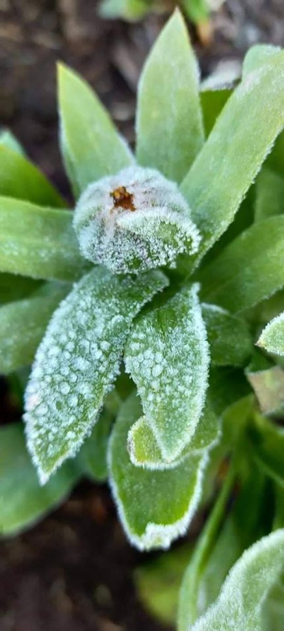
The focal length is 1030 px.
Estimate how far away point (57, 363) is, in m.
0.173
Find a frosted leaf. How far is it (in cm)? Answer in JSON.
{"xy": [81, 362], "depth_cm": 17.3}
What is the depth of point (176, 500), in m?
0.176
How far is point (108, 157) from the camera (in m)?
0.203
